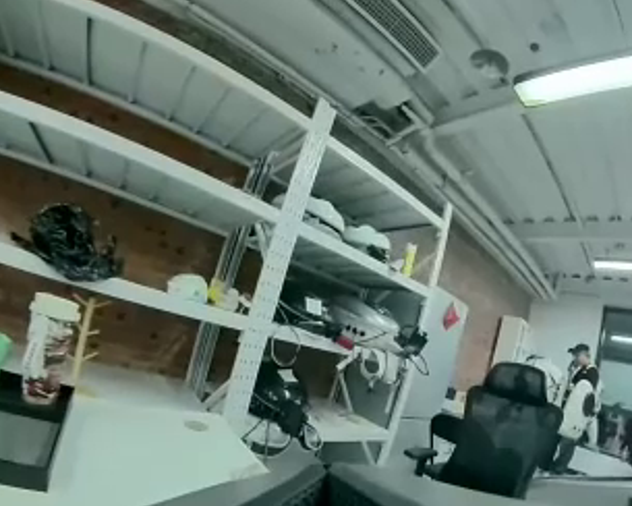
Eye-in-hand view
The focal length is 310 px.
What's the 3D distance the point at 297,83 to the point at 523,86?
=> That's roughly 126.9 centimetres.
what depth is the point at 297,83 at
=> Depth: 190.4 centimetres.
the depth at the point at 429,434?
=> Maybe 165.0 centimetres.
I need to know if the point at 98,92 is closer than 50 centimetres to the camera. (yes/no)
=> no
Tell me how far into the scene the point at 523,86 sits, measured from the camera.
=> 137.3 centimetres.
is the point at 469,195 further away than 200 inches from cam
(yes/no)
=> no
